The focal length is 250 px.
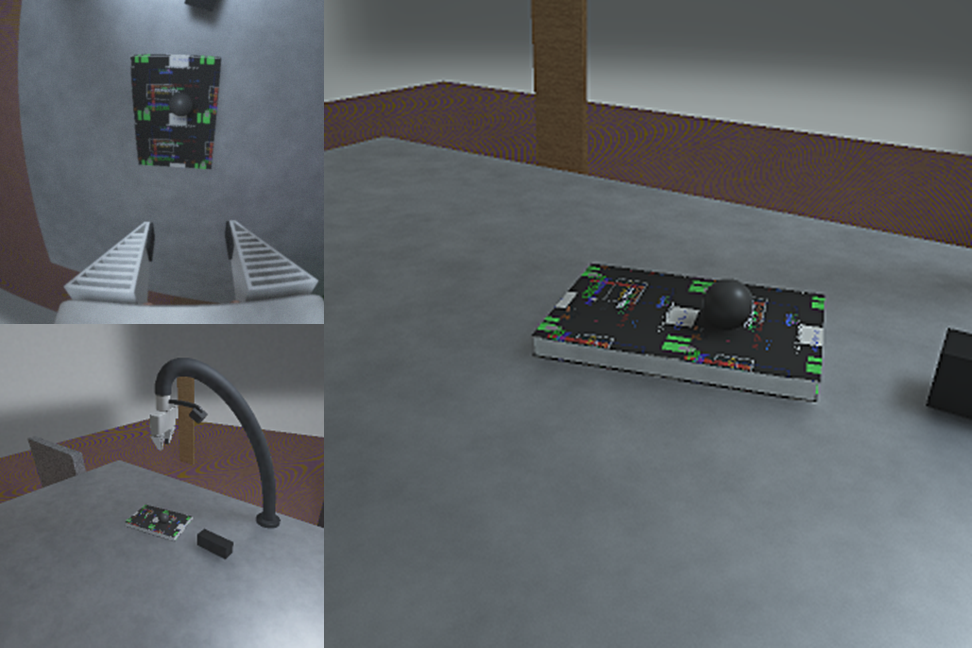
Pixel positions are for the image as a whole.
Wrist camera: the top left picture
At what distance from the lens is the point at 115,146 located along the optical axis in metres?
0.55

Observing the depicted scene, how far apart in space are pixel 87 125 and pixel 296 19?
463 mm

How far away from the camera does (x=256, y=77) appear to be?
0.41 metres

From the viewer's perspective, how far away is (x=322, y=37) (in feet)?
1.11

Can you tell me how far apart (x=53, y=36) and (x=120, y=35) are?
0.14 meters

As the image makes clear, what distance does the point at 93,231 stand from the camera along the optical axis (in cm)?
73.8

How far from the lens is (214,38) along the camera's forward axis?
38.9 cm

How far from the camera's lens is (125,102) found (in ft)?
1.59

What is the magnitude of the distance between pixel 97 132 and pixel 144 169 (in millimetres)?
138

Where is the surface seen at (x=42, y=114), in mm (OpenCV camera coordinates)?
(-278, -114, 529)

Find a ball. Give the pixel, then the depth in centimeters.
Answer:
(180, 104), 40.6 centimeters

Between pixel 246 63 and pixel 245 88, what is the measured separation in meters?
0.05

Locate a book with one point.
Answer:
(156, 118)

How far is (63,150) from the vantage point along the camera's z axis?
0.58m

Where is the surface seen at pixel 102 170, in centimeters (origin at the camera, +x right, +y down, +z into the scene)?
(-14.5, 1.9, 59.3)

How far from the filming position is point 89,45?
428 mm
